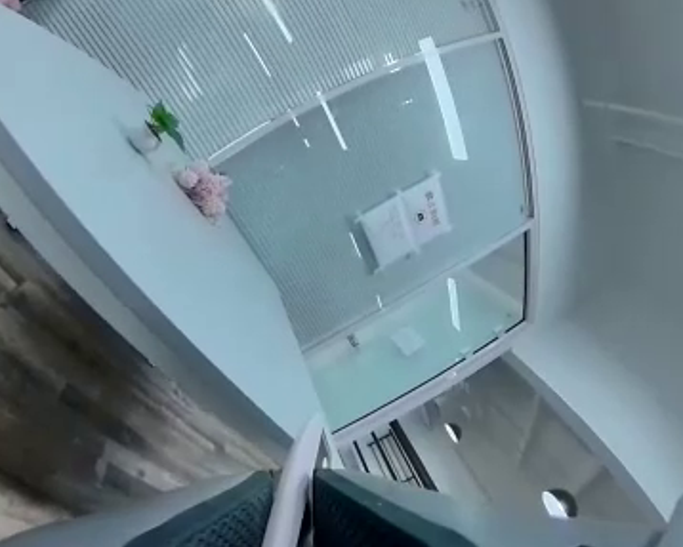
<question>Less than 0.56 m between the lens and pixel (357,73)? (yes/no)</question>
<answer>No.</answer>
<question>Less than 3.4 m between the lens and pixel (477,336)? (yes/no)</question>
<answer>Yes.</answer>
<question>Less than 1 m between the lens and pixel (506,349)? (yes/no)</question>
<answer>No.</answer>
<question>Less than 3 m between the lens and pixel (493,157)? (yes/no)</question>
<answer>Yes.</answer>
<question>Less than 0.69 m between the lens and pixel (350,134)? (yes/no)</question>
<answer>No.</answer>
